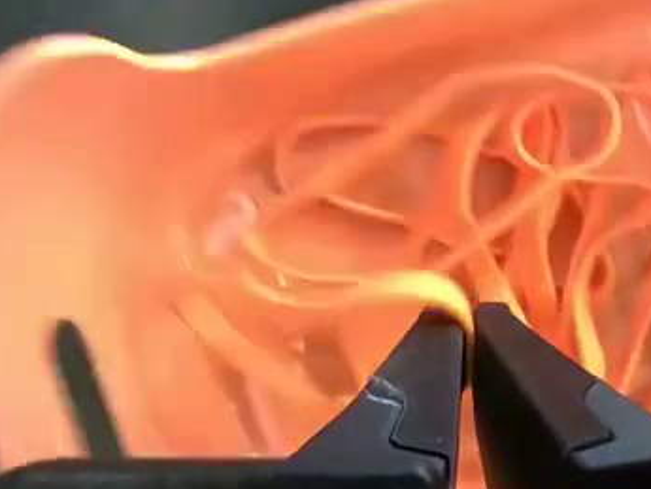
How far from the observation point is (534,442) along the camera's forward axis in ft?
0.213

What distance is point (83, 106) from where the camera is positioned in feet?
0.364

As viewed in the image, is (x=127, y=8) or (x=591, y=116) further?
(x=127, y=8)

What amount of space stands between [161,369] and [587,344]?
8.9 centimetres

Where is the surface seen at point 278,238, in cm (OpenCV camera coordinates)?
(-0.9, -0.1, 13.3)

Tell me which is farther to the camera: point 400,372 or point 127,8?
point 127,8

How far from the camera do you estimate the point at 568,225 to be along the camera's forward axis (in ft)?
0.419

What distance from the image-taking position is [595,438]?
58mm

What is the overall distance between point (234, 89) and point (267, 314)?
0.045 m

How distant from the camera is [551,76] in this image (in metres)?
0.122

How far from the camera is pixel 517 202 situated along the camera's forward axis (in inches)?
4.89

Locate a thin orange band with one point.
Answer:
[380, 287]

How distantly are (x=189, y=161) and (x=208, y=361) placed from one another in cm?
4.2

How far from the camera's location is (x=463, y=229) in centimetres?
12.6

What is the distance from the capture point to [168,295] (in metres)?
0.133

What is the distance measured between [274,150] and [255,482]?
0.338ft

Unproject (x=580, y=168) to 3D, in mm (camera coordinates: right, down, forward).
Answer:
(54, -16, 123)

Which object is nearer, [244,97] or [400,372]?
[400,372]
